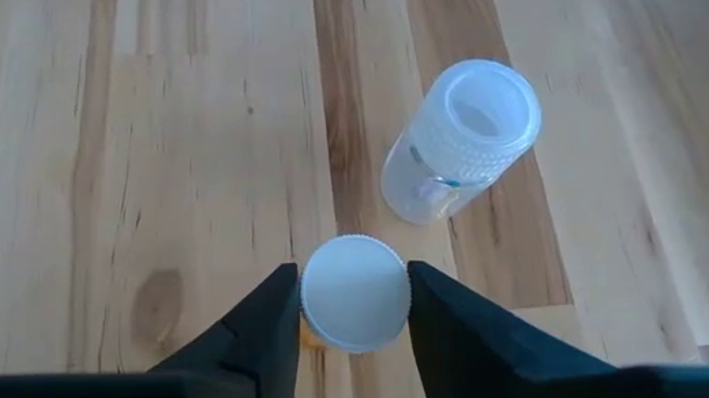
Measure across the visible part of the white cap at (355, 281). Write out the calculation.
Physical size ≈ 2.7 cm
Edges: (355, 235), (355, 353)
Apparent size = 353 - 235 = 118 px
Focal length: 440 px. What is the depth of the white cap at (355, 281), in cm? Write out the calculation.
Depth = focal length · physical size / apparent size = 440 · 2.7 / 118 = 10.1 cm
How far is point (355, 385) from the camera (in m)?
0.151
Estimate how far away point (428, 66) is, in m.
0.197
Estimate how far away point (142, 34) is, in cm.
19.1
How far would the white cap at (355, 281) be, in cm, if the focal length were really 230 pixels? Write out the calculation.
Depth = focal length · physical size / apparent size = 230 · 2.7 / 118 = 5.3 cm
